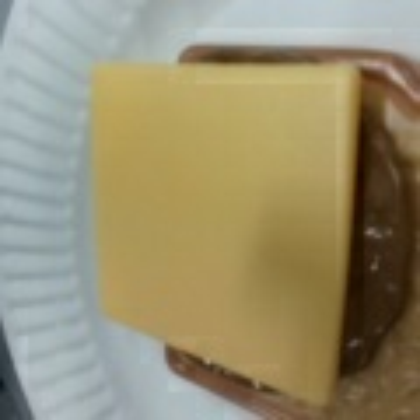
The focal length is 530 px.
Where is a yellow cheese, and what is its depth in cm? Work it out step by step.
Position in the image: (222, 197)
Edges: (227, 68), (227, 365)
Apparent span = 365 - 68 = 297 px
Physical span ≈ 6.1 cm
Distance = focal length × physical span / apparent span = 530 × 6.1 / 297 = 10.9 cm
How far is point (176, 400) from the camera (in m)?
0.158
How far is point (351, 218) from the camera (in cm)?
9.5
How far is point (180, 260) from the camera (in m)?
0.115
